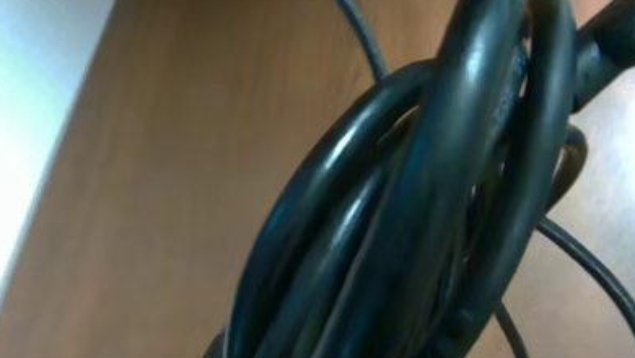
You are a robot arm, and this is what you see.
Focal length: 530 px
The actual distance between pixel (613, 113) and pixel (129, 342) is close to forty-seven centimetres.
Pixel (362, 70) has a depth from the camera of fifty-eight centimetres.
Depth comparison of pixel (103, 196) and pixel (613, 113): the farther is pixel (103, 196).
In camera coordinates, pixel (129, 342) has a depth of forty-nine centimetres.
